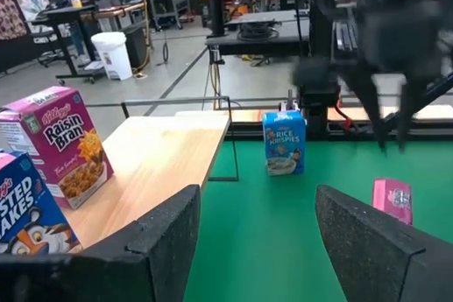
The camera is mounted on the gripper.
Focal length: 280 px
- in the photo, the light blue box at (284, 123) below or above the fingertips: above
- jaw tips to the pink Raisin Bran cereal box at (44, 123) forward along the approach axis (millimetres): 178
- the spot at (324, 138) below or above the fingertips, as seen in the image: above
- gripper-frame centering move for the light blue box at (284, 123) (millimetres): 80 to the right, 79 down
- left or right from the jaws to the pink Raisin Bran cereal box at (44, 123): left
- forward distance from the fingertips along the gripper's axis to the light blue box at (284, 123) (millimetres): 397
